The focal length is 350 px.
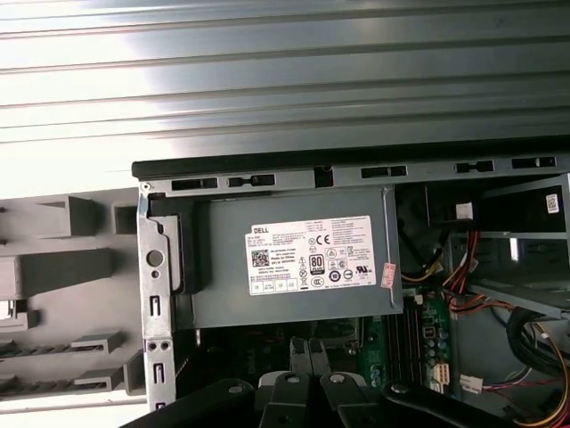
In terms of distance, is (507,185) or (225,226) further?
(507,185)

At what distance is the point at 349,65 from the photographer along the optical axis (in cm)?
38.2

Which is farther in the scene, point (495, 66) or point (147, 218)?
point (495, 66)

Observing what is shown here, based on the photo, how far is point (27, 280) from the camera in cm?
23.2

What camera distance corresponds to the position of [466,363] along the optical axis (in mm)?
366

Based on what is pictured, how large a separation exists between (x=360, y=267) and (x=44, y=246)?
0.332 m

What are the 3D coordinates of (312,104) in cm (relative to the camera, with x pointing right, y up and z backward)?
(2.9, 12.3, -38.0)

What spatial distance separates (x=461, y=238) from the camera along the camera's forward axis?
1.183ft

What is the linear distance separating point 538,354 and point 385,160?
0.260 meters

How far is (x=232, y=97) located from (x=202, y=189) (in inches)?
8.15

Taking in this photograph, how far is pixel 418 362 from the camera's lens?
1.139 ft

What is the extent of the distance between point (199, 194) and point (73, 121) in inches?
10.36

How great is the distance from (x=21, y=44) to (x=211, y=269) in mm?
367

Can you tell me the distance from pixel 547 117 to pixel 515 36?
0.097 m

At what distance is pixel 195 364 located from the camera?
280 mm

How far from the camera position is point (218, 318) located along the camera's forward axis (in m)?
0.213

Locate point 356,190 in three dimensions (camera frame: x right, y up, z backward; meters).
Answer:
(0.044, 0.018, -0.217)

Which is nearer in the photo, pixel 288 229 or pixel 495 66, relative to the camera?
pixel 288 229

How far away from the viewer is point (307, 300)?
21.4 cm

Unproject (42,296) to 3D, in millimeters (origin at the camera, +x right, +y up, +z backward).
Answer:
(-253, -81, -362)

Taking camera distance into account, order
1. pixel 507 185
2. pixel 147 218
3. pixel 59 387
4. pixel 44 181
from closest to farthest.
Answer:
1. pixel 147 218
2. pixel 507 185
3. pixel 59 387
4. pixel 44 181

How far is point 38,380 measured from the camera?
1.178 feet

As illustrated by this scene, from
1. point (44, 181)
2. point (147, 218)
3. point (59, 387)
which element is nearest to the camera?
point (147, 218)
